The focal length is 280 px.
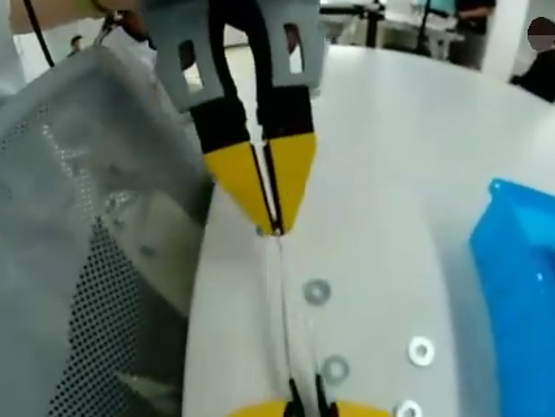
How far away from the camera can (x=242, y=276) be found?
0.542 feet

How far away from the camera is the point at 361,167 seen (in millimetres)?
233

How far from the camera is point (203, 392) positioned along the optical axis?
11.7cm

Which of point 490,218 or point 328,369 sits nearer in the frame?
point 328,369

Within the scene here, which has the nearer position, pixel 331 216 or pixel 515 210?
pixel 515 210

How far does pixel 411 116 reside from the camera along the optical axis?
1.009 feet

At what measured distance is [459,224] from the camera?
0.182 metres

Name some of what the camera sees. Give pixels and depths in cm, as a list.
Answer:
- tweezers (282, 310): 14.7 cm
- washers (421, 352): 12.1 cm

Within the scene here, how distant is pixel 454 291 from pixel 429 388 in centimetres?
6.7

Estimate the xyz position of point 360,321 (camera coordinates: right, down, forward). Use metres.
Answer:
(0.046, 0.062, 0.139)

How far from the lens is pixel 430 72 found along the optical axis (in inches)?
18.70

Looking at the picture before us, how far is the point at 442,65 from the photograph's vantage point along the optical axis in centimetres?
53.9

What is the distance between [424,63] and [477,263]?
58.3cm

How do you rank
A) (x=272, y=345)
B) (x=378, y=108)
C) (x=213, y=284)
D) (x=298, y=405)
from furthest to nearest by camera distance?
(x=378, y=108) > (x=213, y=284) > (x=272, y=345) > (x=298, y=405)

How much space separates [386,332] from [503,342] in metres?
0.076

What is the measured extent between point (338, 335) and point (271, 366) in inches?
1.57

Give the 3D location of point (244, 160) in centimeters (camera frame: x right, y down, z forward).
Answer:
(-1.5, -2.1, 11.9)

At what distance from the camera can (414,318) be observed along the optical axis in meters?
0.135
